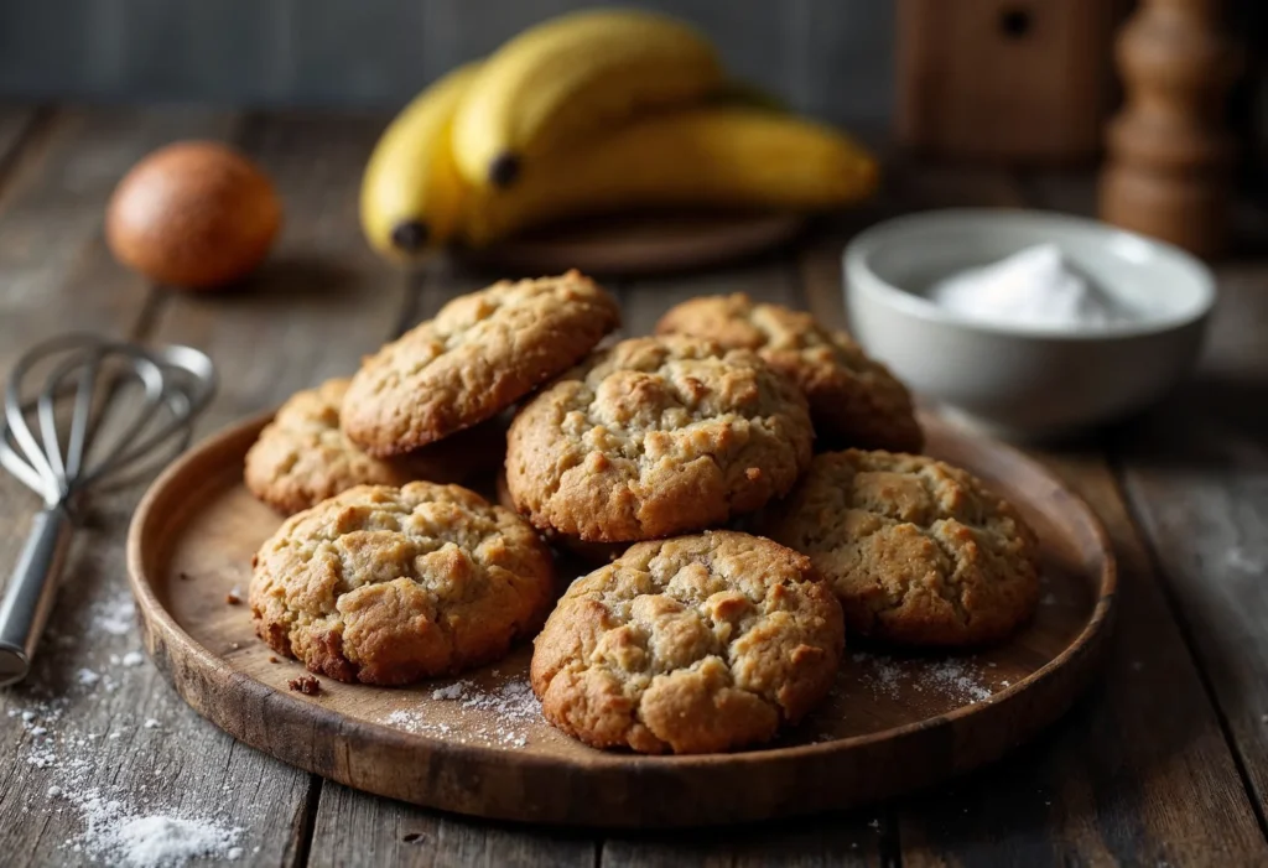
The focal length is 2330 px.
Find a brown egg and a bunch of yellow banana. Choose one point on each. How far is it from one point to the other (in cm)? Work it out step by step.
Brown egg: pixel (193, 216), depth ≈ 82.2 cm
Bunch of yellow banana: pixel (593, 140), depth ≈ 89.1 cm
Gap in the image plane ≈ 14.4 cm
Depth gap = 89.1 - 82.2 = 6.9 cm
Total distance = √(gap in the image plane² + depth gap²) = √(14.4² + 6.9²) = 16.0 cm
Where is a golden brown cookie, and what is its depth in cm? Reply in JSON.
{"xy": [689, 645], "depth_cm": 56.1}
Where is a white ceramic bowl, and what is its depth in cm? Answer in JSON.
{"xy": [1024, 357], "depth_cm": 71.7}
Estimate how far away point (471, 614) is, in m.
0.58
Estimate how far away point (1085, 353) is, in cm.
71.4
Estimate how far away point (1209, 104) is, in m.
0.85
